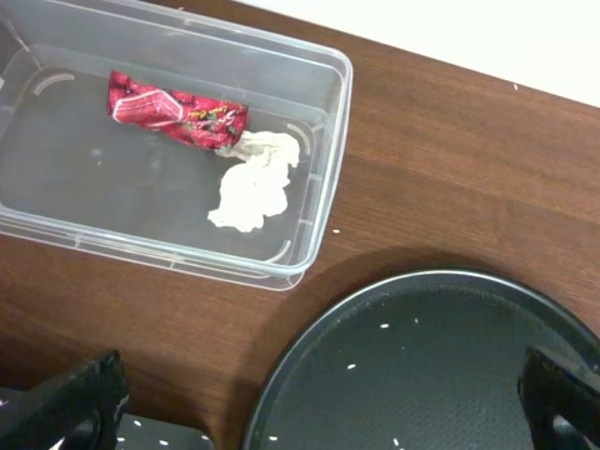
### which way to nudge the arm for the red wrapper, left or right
Pretty sure it's left.

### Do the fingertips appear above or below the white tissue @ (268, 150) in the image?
The fingertips appear below the white tissue @ (268, 150) in the image.

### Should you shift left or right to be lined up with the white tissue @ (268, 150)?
Looks like left.

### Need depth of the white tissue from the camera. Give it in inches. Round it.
I'd say 15 inches.

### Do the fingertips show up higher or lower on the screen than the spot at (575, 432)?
In the image, the fingertips appear higher than the spot at (575, 432).

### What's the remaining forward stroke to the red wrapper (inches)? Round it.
Something like 12 inches.

